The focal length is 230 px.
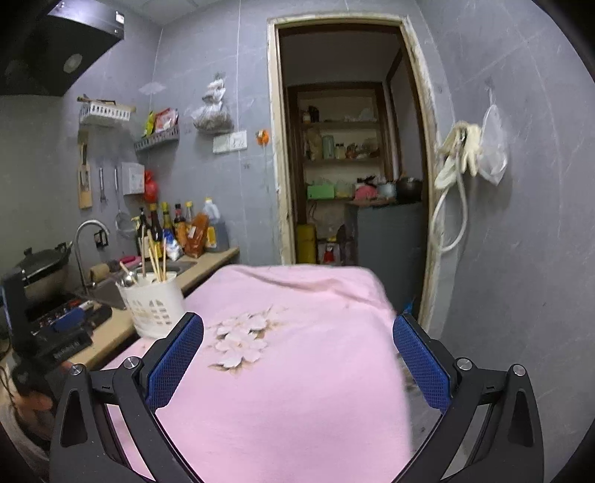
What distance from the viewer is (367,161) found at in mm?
2090

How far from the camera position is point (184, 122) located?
0.96 metres

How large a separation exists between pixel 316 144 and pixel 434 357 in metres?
2.31

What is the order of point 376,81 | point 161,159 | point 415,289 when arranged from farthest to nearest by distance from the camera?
point 376,81 → point 415,289 → point 161,159

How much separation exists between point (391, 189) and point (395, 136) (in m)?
0.74

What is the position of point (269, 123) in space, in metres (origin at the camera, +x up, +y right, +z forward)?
(0.556, -0.115, 0.915)

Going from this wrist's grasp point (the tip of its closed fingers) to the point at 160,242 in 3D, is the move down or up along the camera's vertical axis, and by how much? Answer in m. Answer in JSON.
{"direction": "up", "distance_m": 0.062}

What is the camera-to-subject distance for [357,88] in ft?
5.91

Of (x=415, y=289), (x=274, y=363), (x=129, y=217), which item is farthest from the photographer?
(x=415, y=289)

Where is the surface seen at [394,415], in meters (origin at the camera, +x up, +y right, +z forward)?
(-0.202, 0.120, 0.201)

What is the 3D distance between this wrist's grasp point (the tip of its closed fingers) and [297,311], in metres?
0.37

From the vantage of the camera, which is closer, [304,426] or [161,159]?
[304,426]

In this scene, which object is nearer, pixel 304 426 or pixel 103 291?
pixel 304 426

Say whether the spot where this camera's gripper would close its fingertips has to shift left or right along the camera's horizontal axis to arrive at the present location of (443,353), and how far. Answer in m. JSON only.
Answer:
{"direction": "right", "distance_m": 0.059}

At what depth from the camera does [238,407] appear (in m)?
0.24

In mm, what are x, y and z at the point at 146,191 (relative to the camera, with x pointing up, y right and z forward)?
(297, -773, 986)

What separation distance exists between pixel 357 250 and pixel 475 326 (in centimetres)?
82.8

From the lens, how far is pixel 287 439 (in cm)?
19.1

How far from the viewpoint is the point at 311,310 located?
0.48 m

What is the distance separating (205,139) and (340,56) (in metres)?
1.68

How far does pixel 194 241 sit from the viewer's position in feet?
3.12

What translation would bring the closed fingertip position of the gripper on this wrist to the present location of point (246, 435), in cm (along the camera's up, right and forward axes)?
(-18.2, -5.8, 6.7)

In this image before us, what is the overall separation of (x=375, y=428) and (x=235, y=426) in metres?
0.17

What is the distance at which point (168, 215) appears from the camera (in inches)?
39.87

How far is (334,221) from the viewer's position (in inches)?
89.22

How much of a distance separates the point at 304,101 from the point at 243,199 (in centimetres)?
168.2

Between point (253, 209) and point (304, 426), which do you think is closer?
point (304, 426)
